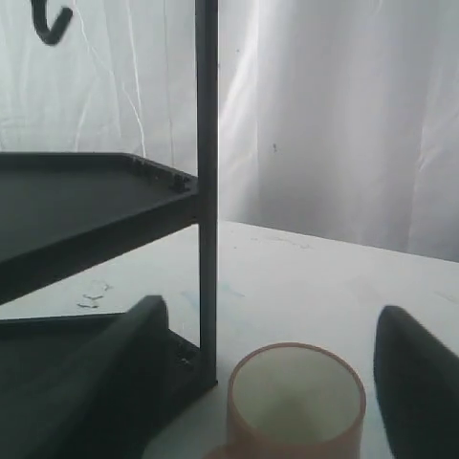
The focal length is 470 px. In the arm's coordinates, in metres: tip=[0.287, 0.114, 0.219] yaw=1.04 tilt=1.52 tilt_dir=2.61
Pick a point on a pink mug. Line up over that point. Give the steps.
Pink mug: at (295, 402)
Spot straight below the gripper: below the image
Gap right in the image ≈ 0.013 m
Gap up in the image ≈ 0.117 m
Image right, in the arm's axes = (cos(yaw), sin(yaw)) = (cos(1.04), sin(1.04)) = (0.506, 0.862)
Image up, in the arm's axes = (-sin(yaw), cos(yaw)) = (-0.862, 0.506)
Move = gap right * image right + gap up * image up = 0.013 * (0.506, 0.862) + 0.117 * (-0.862, 0.506) = (-0.094, 0.070) m
Goal = tip + move = (0.287, 0.114) + (-0.094, 0.070) = (0.193, 0.184) m
Length of the move = sqrt((-0.094)^2 + 0.070^2) = 0.117 m
Lined up before the move (within 0.02 m)? 0.117 >= 0.02, so no
